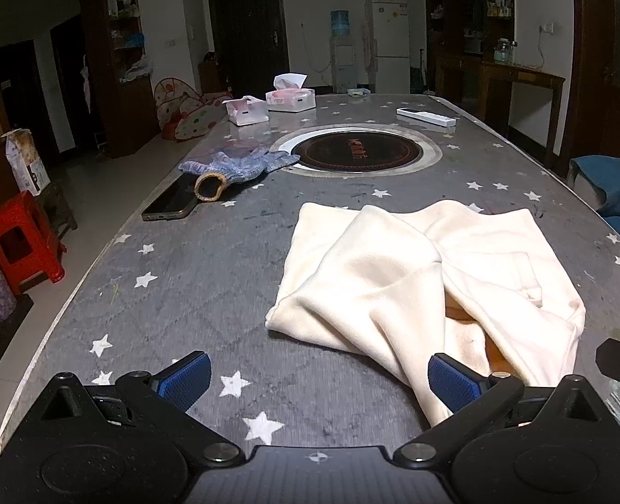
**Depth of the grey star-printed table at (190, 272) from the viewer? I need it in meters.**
0.329 m

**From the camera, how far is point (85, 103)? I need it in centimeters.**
332.6 cm

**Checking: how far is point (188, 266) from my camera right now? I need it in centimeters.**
33.8 cm

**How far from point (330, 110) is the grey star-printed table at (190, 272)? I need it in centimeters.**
70.0 cm

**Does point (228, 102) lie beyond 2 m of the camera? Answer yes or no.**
No

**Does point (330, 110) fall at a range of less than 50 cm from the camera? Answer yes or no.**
No

